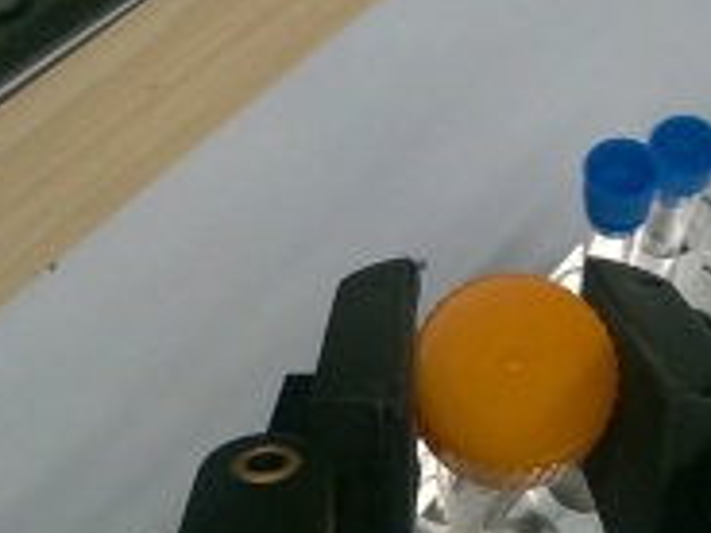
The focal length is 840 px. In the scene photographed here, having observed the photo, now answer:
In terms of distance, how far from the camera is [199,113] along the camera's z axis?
1.237 ft

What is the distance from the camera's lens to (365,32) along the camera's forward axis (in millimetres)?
363

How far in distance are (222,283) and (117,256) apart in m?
0.042

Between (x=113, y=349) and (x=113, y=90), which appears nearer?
(x=113, y=349)

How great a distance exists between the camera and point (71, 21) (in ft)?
4.253

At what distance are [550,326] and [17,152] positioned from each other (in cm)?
33.6

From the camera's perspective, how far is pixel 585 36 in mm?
353

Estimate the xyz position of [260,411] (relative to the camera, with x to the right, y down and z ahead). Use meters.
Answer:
(-0.032, 0.050, 0.291)

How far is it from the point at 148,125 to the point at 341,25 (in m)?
0.100

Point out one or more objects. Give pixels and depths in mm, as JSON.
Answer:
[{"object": "orange-capped tube", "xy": [515, 376], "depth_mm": 87}]

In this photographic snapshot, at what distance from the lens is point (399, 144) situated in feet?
1.101

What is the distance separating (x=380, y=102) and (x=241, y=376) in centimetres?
12.7

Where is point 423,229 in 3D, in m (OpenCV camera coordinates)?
(0.026, -0.014, 0.317)

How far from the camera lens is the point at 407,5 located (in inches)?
14.49

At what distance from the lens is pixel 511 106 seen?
0.340m

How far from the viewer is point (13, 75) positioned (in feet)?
4.132

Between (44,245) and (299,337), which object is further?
(44,245)

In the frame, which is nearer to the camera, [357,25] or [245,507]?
[245,507]
